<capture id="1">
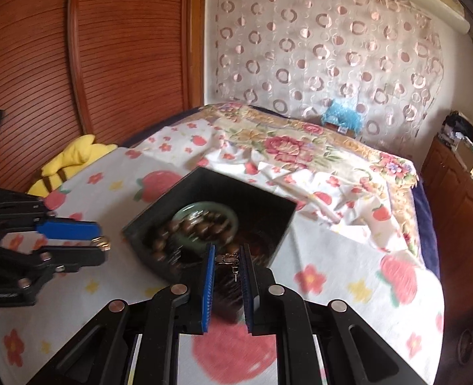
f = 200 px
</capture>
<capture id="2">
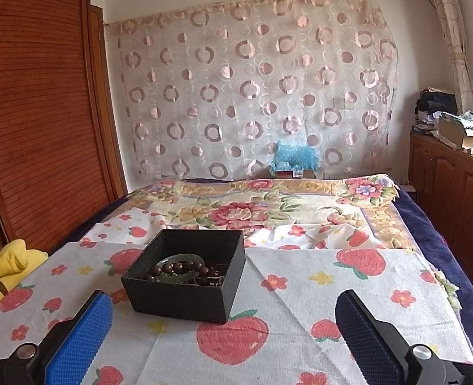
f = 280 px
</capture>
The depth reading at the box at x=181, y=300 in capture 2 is 290 mm.
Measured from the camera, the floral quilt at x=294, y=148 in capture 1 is 1004 mm away.
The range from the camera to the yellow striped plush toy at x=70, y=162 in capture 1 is 469 mm.
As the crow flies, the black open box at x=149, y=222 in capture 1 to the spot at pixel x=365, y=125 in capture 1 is 1995 mm.
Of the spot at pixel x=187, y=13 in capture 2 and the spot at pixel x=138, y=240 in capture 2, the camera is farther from the spot at pixel x=187, y=13 in capture 2.
